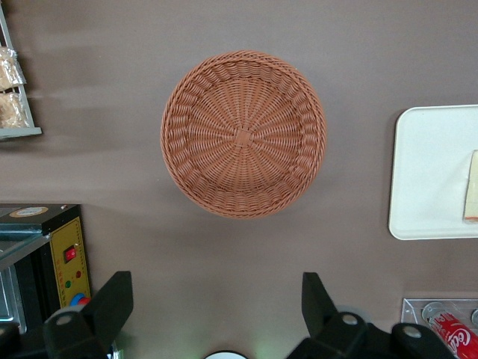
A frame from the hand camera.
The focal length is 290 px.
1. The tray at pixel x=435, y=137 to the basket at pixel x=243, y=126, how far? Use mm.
371
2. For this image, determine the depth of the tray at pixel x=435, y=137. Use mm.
553
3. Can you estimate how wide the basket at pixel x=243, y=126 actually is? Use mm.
289
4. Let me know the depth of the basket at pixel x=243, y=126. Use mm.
548
